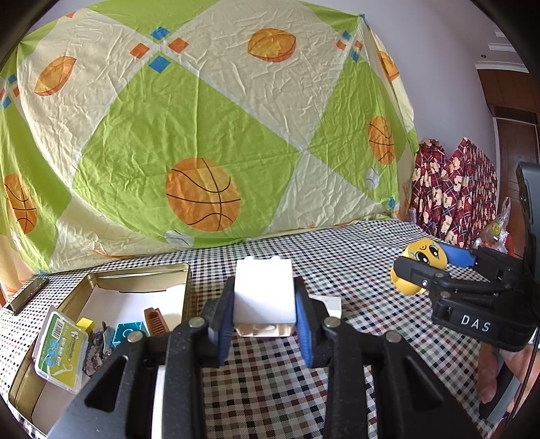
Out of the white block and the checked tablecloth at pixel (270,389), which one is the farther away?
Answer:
checked tablecloth
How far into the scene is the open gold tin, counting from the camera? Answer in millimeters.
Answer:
281
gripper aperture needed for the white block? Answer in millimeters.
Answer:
31
